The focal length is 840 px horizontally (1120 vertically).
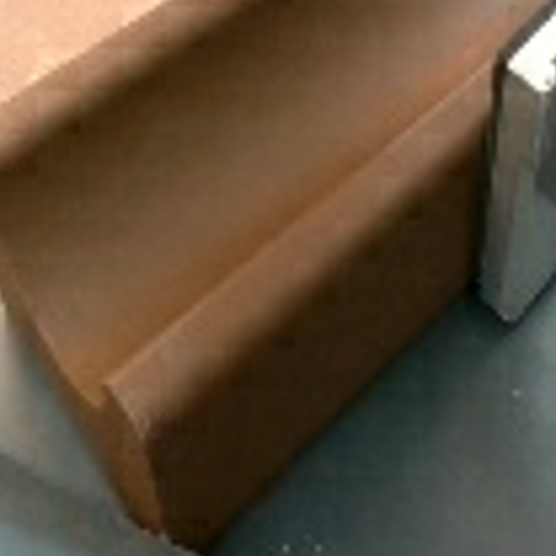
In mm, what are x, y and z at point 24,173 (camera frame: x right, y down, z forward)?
(-34, -11, 118)

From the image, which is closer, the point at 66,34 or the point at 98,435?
the point at 98,435

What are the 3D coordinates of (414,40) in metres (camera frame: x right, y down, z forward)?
(0.023, -0.029, 0.136)

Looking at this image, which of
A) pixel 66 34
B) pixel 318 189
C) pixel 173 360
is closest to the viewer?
pixel 173 360

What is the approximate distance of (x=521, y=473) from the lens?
0.121 metres

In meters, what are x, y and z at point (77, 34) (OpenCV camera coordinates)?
(-0.039, -0.036, 0.169)

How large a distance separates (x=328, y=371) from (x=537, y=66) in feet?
0.138

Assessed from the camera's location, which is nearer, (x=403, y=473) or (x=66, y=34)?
(x=403, y=473)

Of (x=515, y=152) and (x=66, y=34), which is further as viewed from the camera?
(x=66, y=34)

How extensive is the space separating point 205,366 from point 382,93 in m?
0.048

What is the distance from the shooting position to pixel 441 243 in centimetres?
12.4

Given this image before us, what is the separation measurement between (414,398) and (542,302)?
2.7cm

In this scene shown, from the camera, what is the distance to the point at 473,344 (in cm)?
13.3

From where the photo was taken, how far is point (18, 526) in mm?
99

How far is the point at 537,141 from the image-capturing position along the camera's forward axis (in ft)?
0.360

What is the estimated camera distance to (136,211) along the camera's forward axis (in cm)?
11.8

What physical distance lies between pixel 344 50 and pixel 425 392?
4.3cm

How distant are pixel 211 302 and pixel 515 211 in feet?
0.152

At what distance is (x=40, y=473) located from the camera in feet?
0.406

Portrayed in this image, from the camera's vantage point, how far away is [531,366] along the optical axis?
13.0 centimetres

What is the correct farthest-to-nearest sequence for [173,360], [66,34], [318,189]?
[66,34] > [318,189] > [173,360]

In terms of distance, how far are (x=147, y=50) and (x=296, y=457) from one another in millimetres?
50

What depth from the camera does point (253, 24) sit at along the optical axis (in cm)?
13.3
